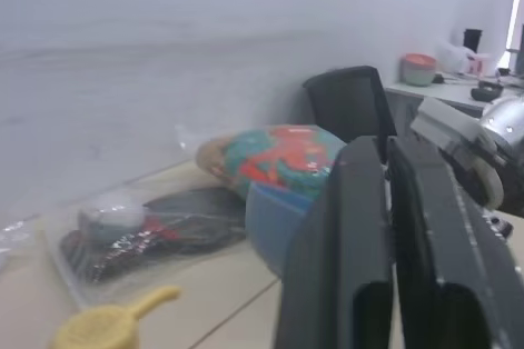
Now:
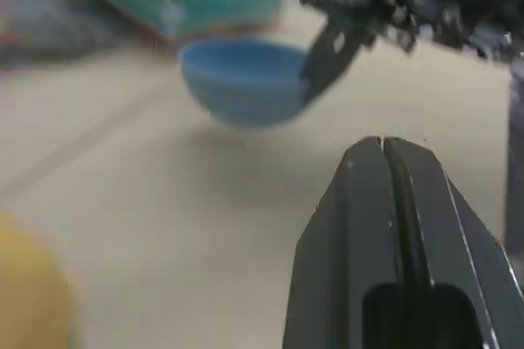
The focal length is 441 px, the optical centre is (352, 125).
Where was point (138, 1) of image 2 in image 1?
[266, 202]
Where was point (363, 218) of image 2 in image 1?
on the gripper
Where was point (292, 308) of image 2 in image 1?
on the gripper
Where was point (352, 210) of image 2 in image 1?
on the gripper
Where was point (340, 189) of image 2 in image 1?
on the gripper
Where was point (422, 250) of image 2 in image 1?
on the gripper
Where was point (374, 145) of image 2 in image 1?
on the gripper
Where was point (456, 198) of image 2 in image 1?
on the gripper
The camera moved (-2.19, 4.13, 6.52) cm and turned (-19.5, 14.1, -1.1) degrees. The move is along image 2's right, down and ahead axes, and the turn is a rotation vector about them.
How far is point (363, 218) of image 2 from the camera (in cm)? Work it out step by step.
Match in image 1: it moves with the camera, so can't triangulate
Depth ≈ 6.5 cm
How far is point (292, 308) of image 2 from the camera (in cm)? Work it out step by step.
Match in image 1: it moves with the camera, so can't triangulate
Depth ≈ 6.2 cm
